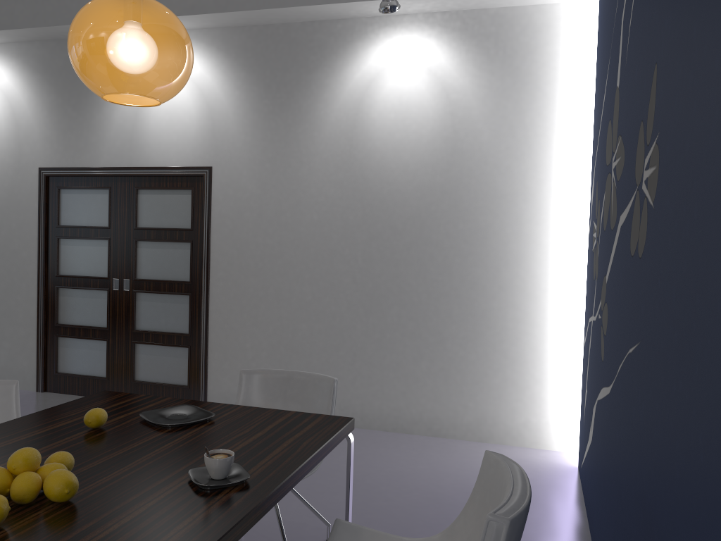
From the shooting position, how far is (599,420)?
299cm

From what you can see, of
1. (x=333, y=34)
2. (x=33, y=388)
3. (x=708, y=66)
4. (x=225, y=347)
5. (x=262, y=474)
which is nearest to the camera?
(x=708, y=66)

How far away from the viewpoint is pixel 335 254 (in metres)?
4.94

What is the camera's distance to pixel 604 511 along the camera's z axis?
2650 mm

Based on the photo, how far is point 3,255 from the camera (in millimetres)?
5830

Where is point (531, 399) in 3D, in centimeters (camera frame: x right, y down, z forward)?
(125, 94, 455)

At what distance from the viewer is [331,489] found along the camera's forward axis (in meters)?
3.68

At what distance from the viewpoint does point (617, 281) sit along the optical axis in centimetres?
255

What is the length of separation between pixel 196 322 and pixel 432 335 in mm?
2032

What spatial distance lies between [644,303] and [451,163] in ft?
9.61

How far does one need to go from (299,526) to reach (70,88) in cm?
442

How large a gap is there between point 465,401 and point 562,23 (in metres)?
2.81

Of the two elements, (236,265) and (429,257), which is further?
(236,265)

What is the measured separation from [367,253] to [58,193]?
2969 millimetres

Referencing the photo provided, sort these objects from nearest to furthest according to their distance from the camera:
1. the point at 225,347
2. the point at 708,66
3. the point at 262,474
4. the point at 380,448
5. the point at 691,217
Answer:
the point at 708,66
the point at 691,217
the point at 262,474
the point at 380,448
the point at 225,347

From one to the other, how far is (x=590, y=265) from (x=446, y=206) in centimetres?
120

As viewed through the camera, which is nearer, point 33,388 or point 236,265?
point 236,265

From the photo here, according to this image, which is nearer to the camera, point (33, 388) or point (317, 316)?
point (317, 316)

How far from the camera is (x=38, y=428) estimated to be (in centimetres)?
212

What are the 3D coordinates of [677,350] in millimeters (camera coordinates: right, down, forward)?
(722, 182, 1421)

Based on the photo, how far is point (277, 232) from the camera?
16.6 ft

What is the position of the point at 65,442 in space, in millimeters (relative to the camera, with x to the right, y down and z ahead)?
(-939, 548, 1986)

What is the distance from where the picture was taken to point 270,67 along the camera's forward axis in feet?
16.5
